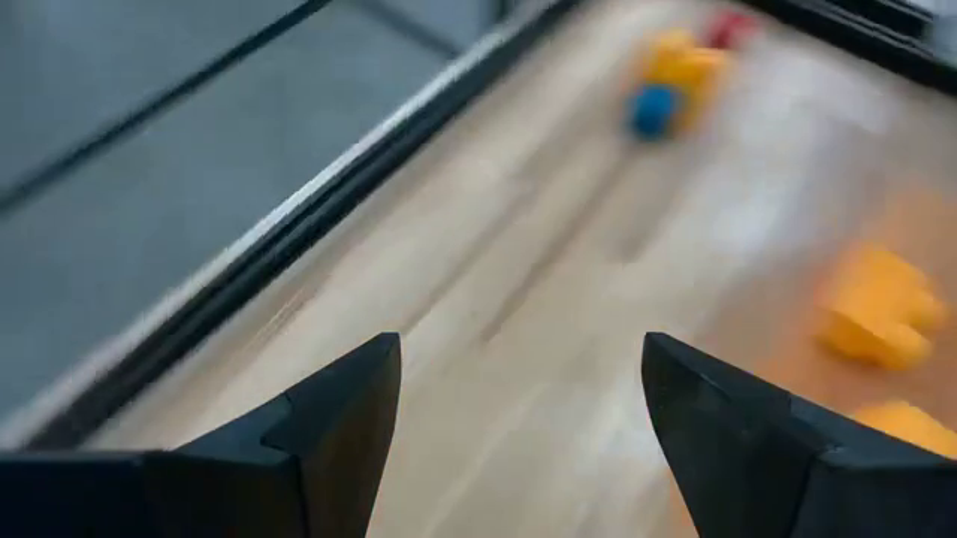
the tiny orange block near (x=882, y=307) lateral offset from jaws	Right by 23.6 centimeters.
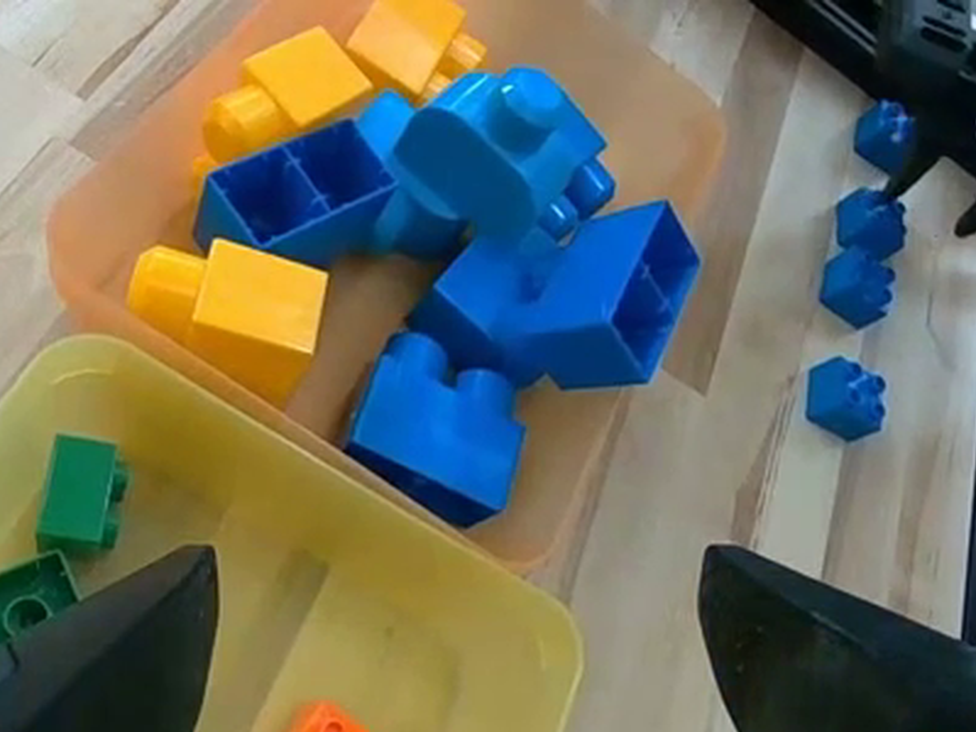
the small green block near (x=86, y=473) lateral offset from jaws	Left by 10.4 centimeters.
